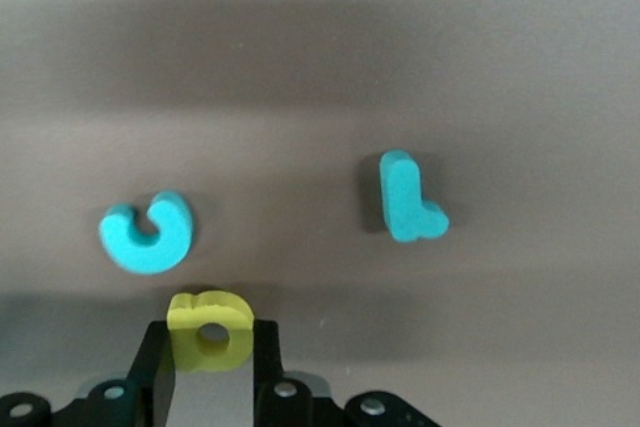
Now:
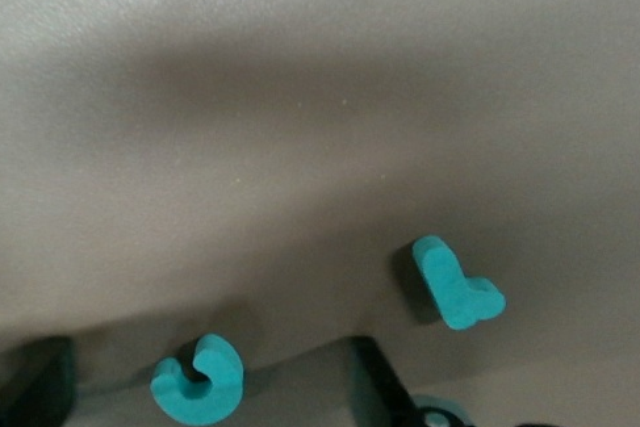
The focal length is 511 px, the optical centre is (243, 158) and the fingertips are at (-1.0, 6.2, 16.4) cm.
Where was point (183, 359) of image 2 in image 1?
[137, 207]
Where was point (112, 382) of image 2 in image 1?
[62, 216]
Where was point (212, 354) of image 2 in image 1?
[167, 208]
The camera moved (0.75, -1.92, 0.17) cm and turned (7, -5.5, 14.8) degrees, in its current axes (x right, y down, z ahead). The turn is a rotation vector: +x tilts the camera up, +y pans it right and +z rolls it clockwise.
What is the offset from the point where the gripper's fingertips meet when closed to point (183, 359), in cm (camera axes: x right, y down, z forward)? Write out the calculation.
Match in image 1: (137, 207)
Lens distortion: small
With the camera's turn undone = (137, 207) rotated by (-7, 5.5, -14.8) degrees = (209, 289)
Parallax in y = 289 - 359 = -70 px
Pixels from centre = 289 - 158 = 131 px
Depth = (focal length · move down - pixels from centre · move ahead) / parallax = (511 · (-1.92) - 131 · 0.17) / (-70) = (-981.12 - 22.27) / (-70) = -1003.39 / (-70) = 14.3 cm
Right of the camera = (x - centre x) · depth / focal length = (183 - 243) · 14.3 / 511 = -1.7 cm
Down from the camera = (y - centre y) · depth / focal length = (359 - 158) · 14.3 / 511 = 5.6 cm
From the fingertips = (right, down, depth) - fingertips = (-1.7, 5.6, 14.3) - (-1.0, 6.2, 16.4) = (-0.7, -0.6, -2.1) cm
If I closed now, would that point be between the fingertips? yes
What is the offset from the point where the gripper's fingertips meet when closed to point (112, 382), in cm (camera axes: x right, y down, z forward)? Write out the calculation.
Match in image 1: (62, 216)
Lens distortion: small
With the camera's turn undone = (62, 216) rotated by (-7, 5.5, -14.8) degrees = (140, 316)
Parallax in y = 316 - 382 = -66 px
Pixels from centre = 316 - 158 = 158 px
Depth = (focal length · move down - pixels from centre · move ahead) / parallax = (511 · (-1.92) - 158 · 0.17) / (-66) = (-981.12 - 26.86) / (-66) = -1007.98 / (-66) = 15.3 cm
Right of the camera = (x - centre x) · depth / focal length = (112 - 243) · 15.3 / 511 = -3.9 cm
Down from the camera = (y - centre y) · depth / focal length = (382 - 158) · 15.3 / 511 = 6.7 cm
From the fingertips = (right, down, depth) - fingertips = (-3.9, 6.7, 15.3) - (-1.0, 6.2, 16.4) = (-2.9, 0.5, -1.1) cm
If I closed now, would that point be between the fingertips? maybe
